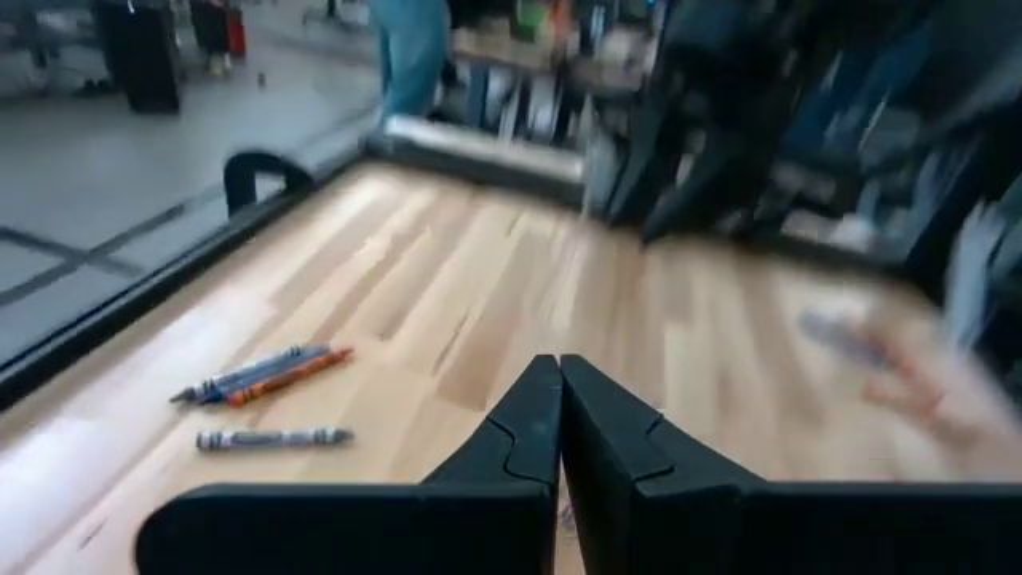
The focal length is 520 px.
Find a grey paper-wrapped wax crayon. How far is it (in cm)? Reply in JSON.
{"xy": [321, 436], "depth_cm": 33.0}
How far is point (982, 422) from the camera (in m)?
0.45
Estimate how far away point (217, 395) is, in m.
0.34
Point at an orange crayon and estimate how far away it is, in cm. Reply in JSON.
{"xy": [324, 361], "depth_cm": 38.4}
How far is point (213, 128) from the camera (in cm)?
306.3
